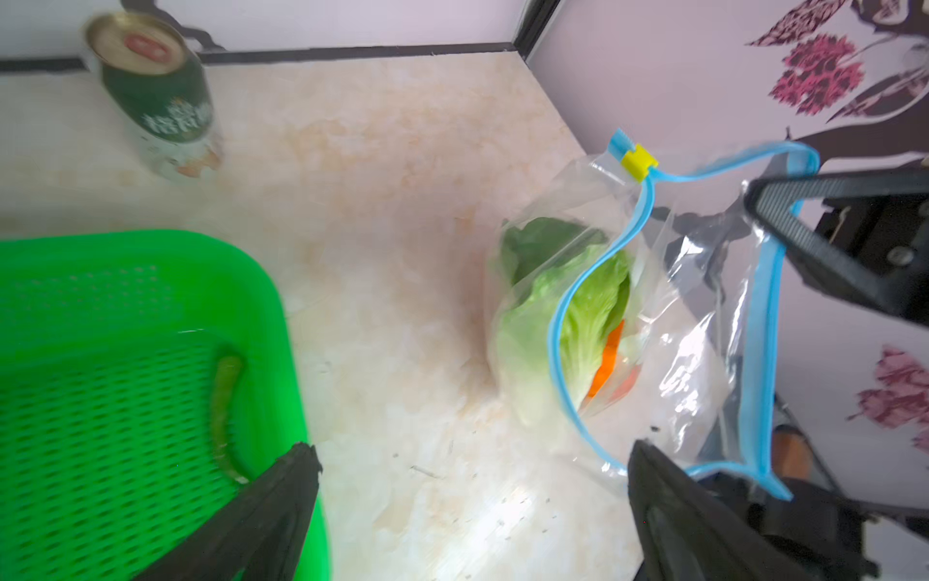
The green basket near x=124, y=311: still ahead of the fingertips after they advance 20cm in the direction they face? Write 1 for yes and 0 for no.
0
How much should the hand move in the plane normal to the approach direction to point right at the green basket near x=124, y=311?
left 24.4cm, down 3.7cm
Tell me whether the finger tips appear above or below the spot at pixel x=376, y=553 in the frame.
above
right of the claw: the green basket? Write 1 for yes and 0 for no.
0
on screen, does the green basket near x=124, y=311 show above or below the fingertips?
above
